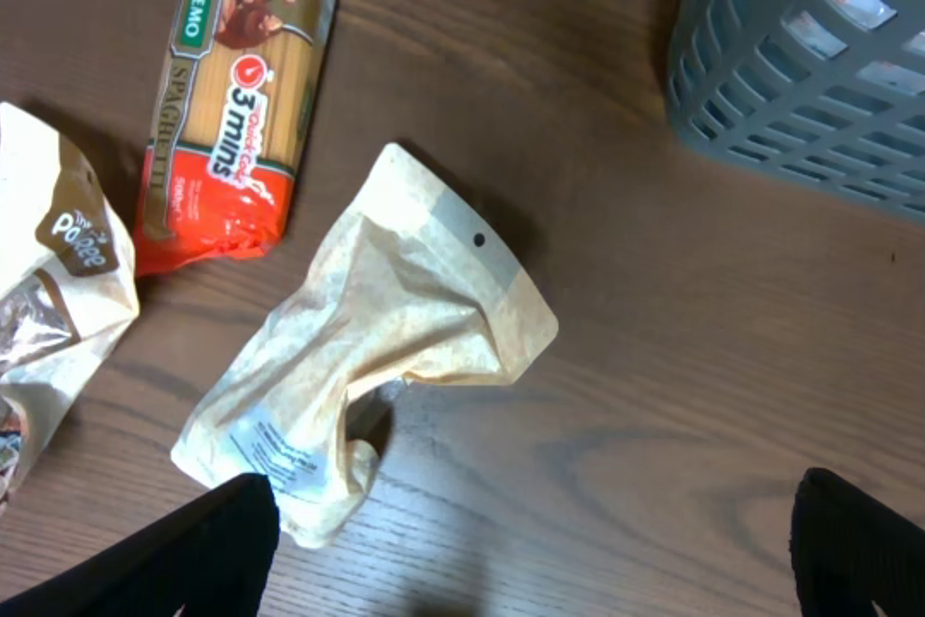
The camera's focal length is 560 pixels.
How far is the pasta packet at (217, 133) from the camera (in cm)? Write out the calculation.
Actual size: about 7.8 cm
Edge pixels: (154, 120), (300, 151)
Size in pixels = sqrt((300 - 154)^2 + (151 - 120)^2) = 149 px
Distance from the camera = focal length * actual size / size in pixels = 560 * 7.8 / 149 = 29.3 cm
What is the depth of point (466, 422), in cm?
33.9
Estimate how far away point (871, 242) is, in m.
0.358
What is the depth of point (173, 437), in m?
0.328
